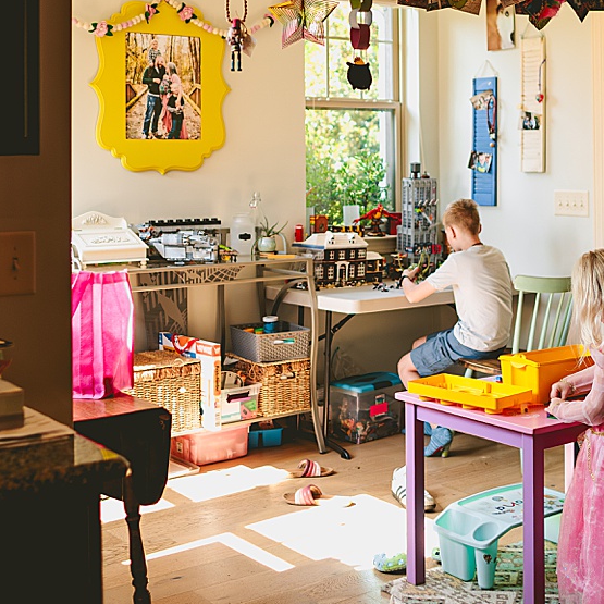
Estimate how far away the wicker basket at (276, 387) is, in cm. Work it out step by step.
Edges: (231, 367), (309, 367)
Actual span: about 37.3 cm
Span in the image = 309 - 231 = 78 px
Focal length: about 1070 px
Depth = focal length * actual span / span in the image = 1070 * 37.3 / 78 = 511.7 cm
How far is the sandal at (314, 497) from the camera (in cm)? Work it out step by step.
Edges: (284, 501), (353, 498)
Actual span: about 27.9 cm
Span in the image = sqrt((353 - 284)^2 + (501 - 498)^2) = 69 px
Depth = focal length * actual span / span in the image = 1070 * 27.9 / 69 = 432.7 cm
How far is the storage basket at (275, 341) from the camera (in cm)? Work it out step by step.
Edges: (229, 345), (310, 338)
Actual span: about 39.2 cm
Span in the image = sqrt((310 - 229)^2 + (345 - 338)^2) = 81 px
Depth = focal length * actual span / span in the image = 1070 * 39.2 / 81 = 517.8 cm
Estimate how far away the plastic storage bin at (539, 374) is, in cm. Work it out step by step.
Edges: (501, 378), (592, 363)
Actual span: about 28.2 cm
Span in the image = sqrt((592 - 501)^2 + (378 - 363)^2) = 92 px
Depth = focal length * actual span / span in the image = 1070 * 28.2 / 92 = 328.0 cm
